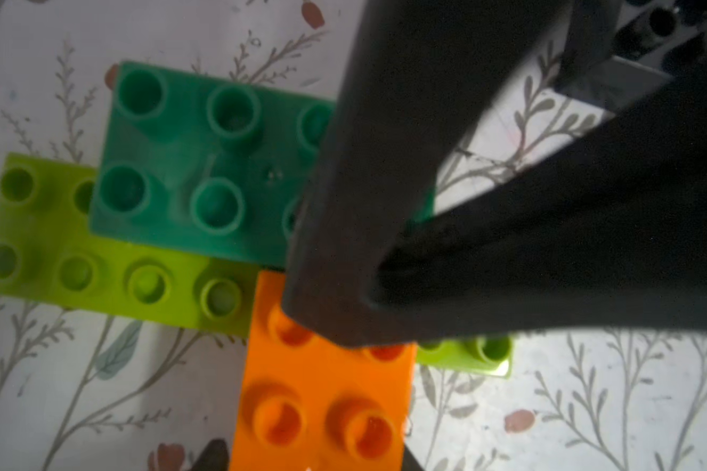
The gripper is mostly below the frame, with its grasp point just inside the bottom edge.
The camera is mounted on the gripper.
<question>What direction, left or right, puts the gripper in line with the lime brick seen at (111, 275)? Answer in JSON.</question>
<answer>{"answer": "left"}</answer>
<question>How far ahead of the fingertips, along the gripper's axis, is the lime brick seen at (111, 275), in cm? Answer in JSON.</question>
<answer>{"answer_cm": 1.1}</answer>
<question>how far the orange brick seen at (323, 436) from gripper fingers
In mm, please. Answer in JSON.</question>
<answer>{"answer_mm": 29}</answer>
